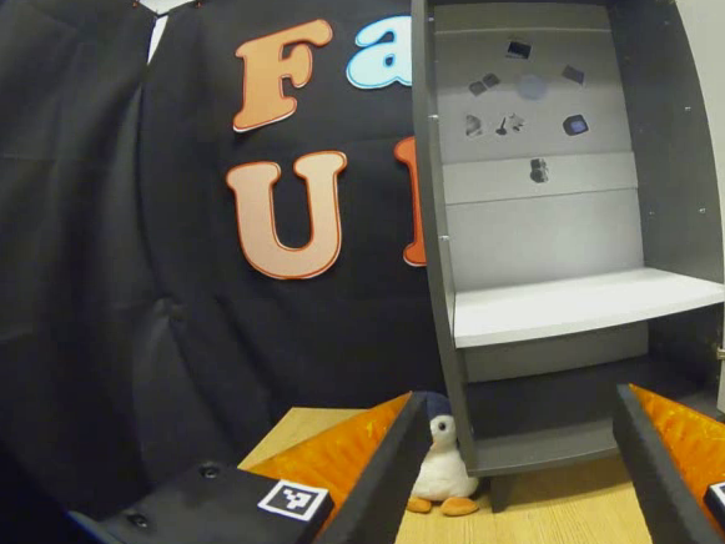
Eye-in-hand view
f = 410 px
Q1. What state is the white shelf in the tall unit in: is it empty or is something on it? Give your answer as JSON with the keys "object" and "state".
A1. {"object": "white shelf", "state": "empty"}

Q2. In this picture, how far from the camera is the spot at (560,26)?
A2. It's about 58.6 centimetres away.

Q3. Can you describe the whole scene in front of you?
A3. A tall grey and white shelf unit stands on the right, beside a black cloth backdrop with large colourful letters on it. A penguin soft toy sits at the foot of the unit on a light wood surface. My gripper's black and orange fingers show at the bottom of the view.

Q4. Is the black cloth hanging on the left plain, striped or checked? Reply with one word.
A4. Plain

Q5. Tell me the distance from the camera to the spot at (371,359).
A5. Roughly 96.6 centimetres from the viewpoint.

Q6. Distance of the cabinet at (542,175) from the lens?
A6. The depth is 63.6 centimetres.

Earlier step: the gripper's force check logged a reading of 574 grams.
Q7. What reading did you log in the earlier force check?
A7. I logged a reading of 574 grams in the force check.

